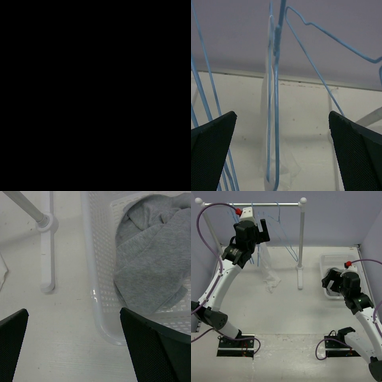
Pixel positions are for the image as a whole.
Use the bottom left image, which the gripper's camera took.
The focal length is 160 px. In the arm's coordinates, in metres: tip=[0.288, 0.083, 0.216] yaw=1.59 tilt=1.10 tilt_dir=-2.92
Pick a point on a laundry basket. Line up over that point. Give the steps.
Laundry basket: pixel (90, 270)
Where the gripper would land: (99, 311)
Offset right in the picture ≈ -0.013 m
Offset up in the picture ≈ 0.065 m
Picture right, in the arm's axes = (cos(yaw), sin(yaw)) = (cos(1.59), sin(1.59)) = (-0.019, 1.000)
Picture up, in the arm's axes = (-sin(yaw), cos(yaw)) = (-1.000, -0.019)
Move = offset right * picture right + offset up * picture up = -0.013 * (-0.019, 1.000) + 0.065 * (-1.000, -0.019) = (-0.065, -0.014) m
Target = tip + move = (0.288, 0.083) + (-0.065, -0.014) = (0.223, 0.069) m
Distance to move = sqrt((-0.065)^2 + (-0.014)^2) = 0.066 m
Lined up already (within 0.02 m)? 0.066 >= 0.02, so no
